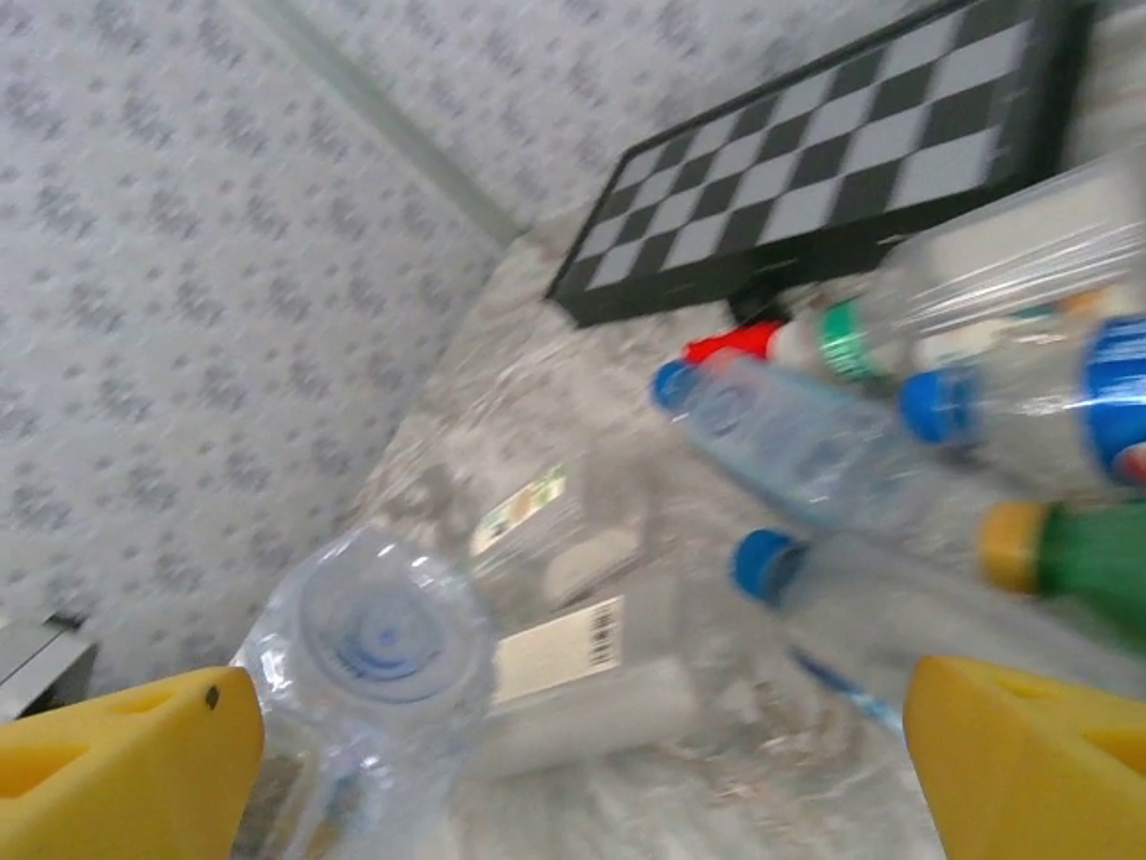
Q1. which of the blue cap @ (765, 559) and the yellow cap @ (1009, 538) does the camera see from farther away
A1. the blue cap

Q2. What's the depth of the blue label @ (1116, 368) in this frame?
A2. 214 millimetres

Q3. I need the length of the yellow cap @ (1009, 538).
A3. 28 millimetres

